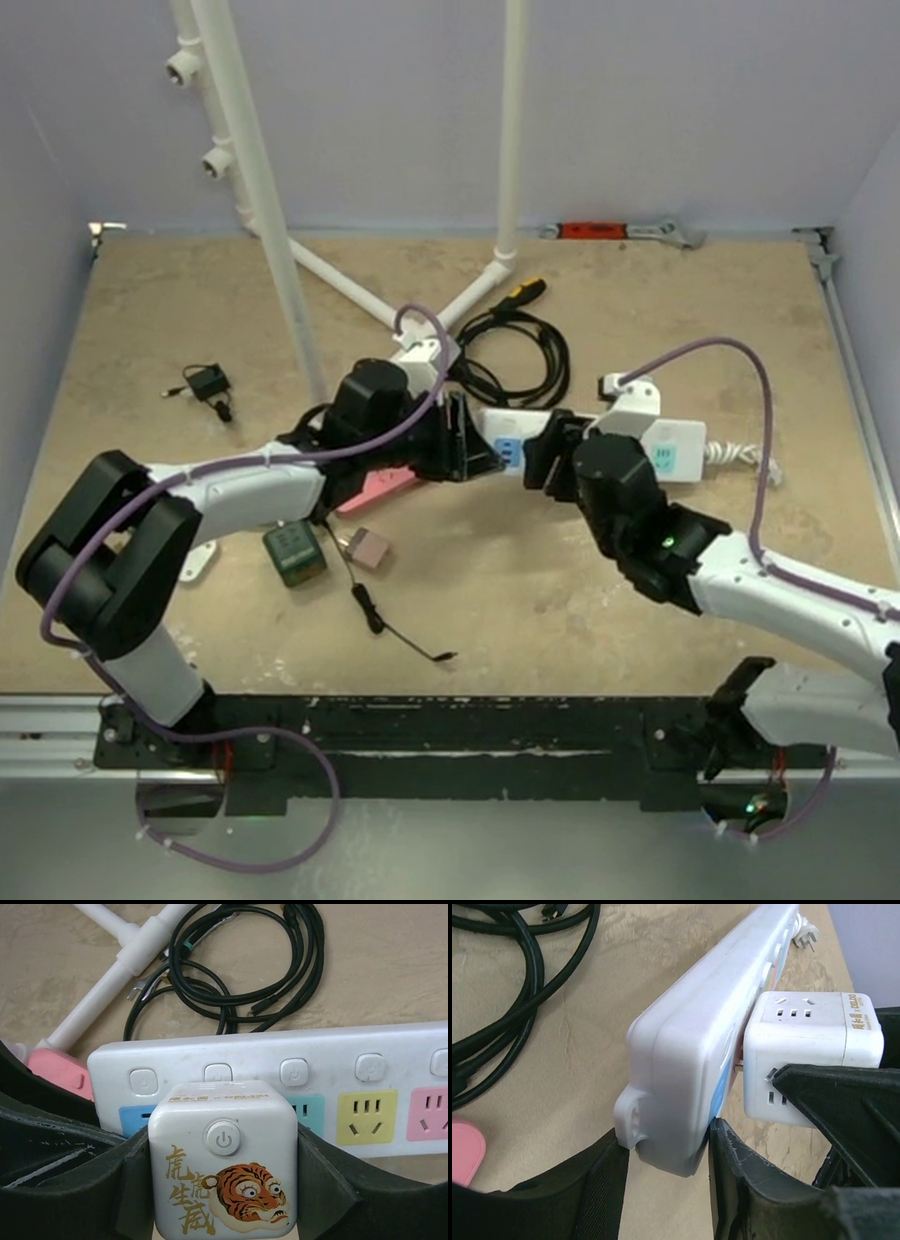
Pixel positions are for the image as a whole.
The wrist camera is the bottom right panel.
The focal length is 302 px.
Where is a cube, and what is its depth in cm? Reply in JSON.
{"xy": [807, 1037], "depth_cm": 12.7}
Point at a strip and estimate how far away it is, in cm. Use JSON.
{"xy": [689, 1051], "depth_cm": 9.2}
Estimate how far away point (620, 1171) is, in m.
0.120
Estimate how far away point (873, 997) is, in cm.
56.6
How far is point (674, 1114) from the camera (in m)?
0.105
